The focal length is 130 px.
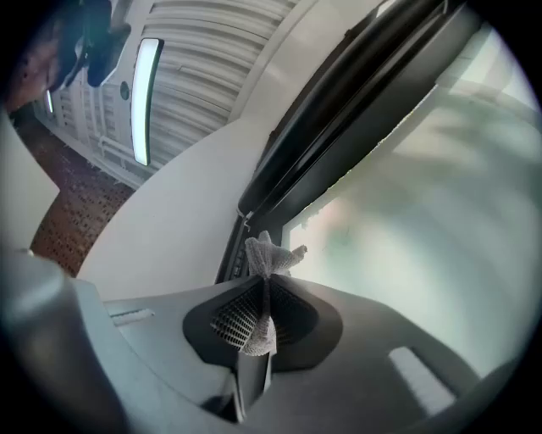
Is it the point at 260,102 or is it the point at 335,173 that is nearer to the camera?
the point at 335,173

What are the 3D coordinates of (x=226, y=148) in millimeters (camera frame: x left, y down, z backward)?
(205, -306, -542)

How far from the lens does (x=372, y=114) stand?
108mm

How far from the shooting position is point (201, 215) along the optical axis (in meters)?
0.315

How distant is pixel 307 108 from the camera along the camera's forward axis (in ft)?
0.454

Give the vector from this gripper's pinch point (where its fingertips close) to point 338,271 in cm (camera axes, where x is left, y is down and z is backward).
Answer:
(-8.8, 1.6, -3.0)

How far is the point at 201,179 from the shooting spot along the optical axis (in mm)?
378

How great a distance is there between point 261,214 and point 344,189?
14.7cm

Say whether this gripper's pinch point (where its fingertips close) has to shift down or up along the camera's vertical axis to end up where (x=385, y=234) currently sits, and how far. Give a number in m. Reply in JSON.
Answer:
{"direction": "up", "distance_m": 0.033}

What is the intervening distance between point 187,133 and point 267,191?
166.7 cm

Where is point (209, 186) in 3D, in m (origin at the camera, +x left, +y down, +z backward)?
(0.194, -0.088, -0.380)

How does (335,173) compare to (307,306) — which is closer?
(307,306)

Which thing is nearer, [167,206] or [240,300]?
[240,300]

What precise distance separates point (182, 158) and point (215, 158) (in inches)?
5.14

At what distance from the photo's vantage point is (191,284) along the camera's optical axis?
0.218m

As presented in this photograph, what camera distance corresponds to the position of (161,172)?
0.991 feet

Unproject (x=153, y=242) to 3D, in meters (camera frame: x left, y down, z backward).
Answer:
(0.251, 0.059, -0.216)

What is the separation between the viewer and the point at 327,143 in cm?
14.9

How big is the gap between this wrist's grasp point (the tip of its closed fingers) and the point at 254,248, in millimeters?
24

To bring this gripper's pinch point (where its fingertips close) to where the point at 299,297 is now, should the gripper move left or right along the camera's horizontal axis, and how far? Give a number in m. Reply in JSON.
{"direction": "right", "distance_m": 0.025}

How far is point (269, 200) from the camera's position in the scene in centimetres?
21.6

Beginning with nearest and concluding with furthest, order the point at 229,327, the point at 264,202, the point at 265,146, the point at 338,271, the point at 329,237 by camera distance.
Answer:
1. the point at 229,327
2. the point at 338,271
3. the point at 329,237
4. the point at 264,202
5. the point at 265,146

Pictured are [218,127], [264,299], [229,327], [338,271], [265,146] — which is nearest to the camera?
[229,327]

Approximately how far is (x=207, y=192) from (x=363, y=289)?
16.23 inches

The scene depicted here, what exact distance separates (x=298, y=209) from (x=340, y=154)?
5.21 inches

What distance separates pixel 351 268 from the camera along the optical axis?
0.405ft

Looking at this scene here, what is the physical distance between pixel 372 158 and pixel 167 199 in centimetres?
43.9
